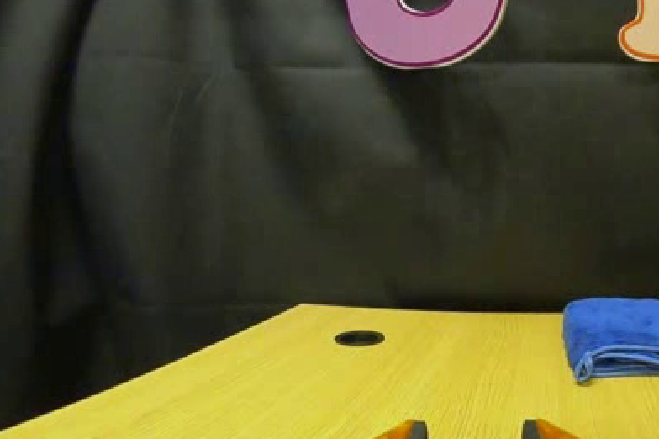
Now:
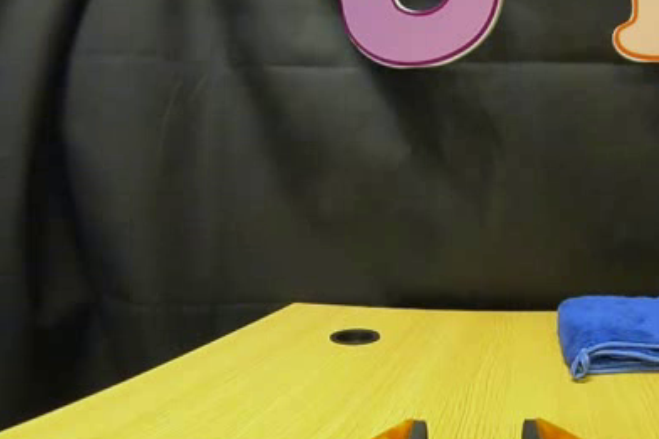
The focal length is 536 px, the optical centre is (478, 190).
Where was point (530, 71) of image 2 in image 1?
[536, 71]
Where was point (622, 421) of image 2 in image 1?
[625, 423]
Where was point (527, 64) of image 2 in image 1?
[532, 65]
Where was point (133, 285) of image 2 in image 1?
[140, 286]
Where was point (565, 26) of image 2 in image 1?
[570, 25]
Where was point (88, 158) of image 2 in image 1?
[94, 160]
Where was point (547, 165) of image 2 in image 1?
[553, 166]
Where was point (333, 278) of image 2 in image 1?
[339, 280]
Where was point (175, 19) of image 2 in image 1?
[181, 21]
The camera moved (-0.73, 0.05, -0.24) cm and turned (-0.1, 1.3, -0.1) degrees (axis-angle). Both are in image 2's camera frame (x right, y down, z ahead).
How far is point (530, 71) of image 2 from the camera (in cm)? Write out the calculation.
Match in image 1: (536, 71)
Lens distortion: too large to triangulate
Depth by eye ≈ 65.3 cm
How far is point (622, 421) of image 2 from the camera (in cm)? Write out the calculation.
Match in image 1: (625, 423)
Lens distortion: too large to triangulate
Depth by eye ≈ 34.3 cm
